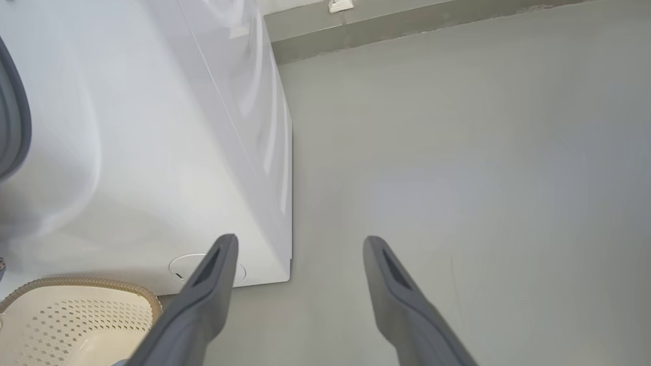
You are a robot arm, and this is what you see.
Is pixel (562, 152) more than 100 centimetres from where the picture was taken?

nope

Is the distance from the camera to pixel (161, 342) smaller than the distance from the camera to pixel (202, 281)?

yep

Quick check: how far is pixel (507, 81) from pixel (202, 281), in cm? Roughly is fine. Spell it out.

eighty-five centimetres

